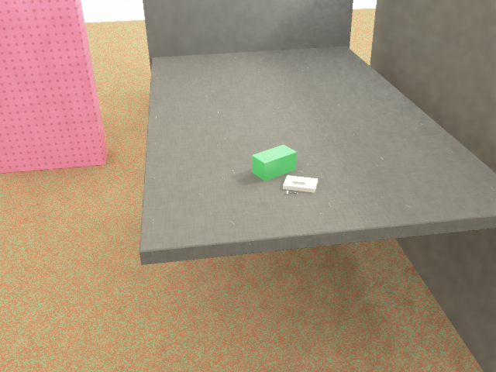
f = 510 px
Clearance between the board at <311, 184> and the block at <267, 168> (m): 0.02m
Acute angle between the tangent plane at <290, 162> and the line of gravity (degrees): 0°
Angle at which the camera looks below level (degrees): 30°
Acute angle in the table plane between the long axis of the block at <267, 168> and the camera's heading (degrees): 55°
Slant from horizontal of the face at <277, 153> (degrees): 1°
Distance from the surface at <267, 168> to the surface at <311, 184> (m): 0.09m
